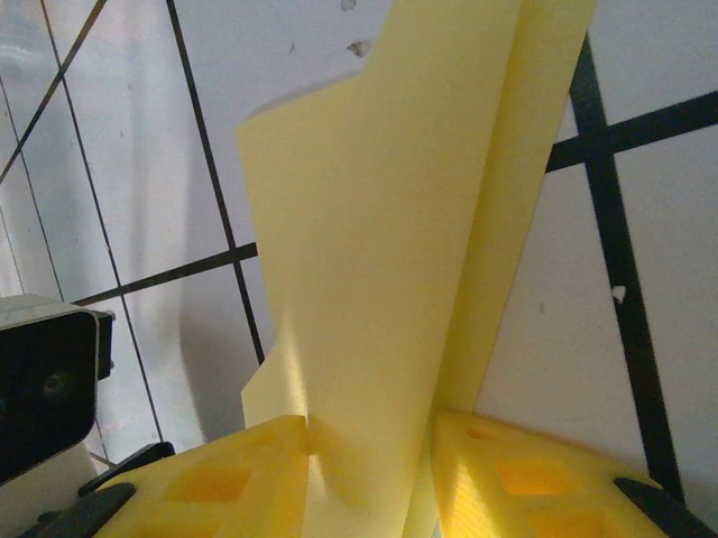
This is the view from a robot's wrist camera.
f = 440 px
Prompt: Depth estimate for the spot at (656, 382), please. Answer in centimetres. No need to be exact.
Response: 6 cm or so.

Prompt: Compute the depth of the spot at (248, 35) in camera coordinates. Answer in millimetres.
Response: 108 mm, roughly.

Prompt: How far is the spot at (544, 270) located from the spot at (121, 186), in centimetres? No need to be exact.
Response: Estimated: 17 cm.

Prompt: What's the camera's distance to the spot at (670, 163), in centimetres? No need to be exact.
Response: About 6 cm from the camera.

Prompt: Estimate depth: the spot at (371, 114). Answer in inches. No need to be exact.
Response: About 3 in.

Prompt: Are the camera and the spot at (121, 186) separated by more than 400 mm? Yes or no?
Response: No.

